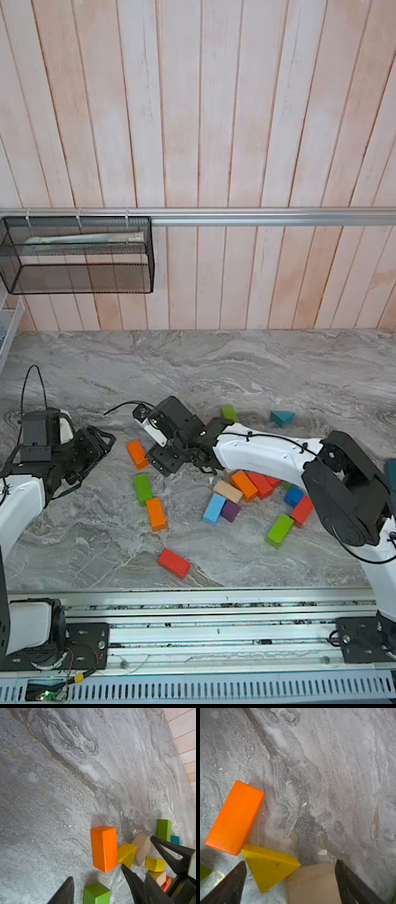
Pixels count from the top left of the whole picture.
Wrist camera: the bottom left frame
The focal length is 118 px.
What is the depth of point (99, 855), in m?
0.175
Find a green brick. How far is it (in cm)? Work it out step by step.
Location: (97, 898)
Edge pixels: (83, 898), (109, 900)
Size in pixels = √((109 - 83)² + (900 - 898)²) = 26 px
Actual size ≈ 3.9 cm
Depth = focal length · actual size / size in pixels = 118 · 3.9 / 26 = 17.7 cm
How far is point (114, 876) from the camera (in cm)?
22.7
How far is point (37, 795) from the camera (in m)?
0.135
